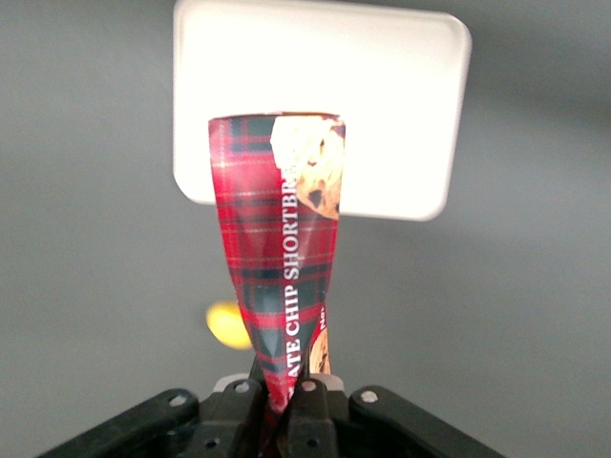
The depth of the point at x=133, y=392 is 60 centimeters.
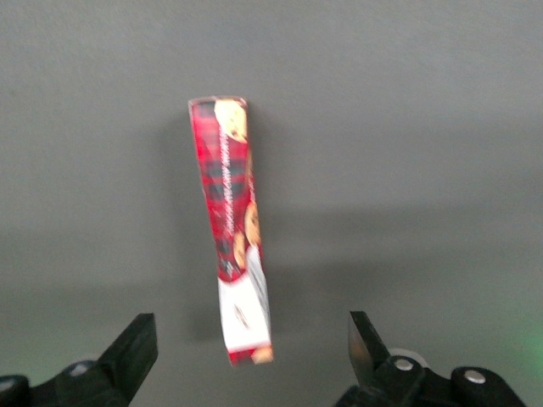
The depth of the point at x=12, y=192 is 31 centimeters.
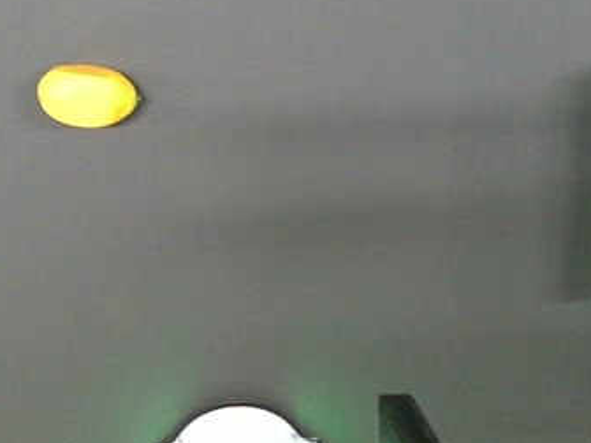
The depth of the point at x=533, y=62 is 60 centimeters.
